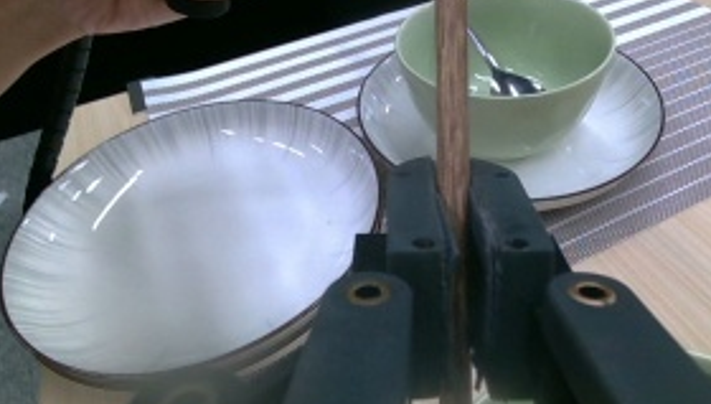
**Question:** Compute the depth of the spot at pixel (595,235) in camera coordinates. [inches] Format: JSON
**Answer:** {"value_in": 11.2}

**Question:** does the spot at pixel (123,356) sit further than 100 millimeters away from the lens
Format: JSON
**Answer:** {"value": true}

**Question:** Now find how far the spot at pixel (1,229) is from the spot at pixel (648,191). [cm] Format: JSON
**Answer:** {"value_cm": 141.1}

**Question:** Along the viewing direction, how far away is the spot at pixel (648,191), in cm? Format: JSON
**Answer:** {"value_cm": 29.9}

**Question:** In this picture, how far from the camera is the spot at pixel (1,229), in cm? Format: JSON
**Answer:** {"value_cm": 132.2}

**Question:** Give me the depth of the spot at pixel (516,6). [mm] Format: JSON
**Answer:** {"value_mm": 340}

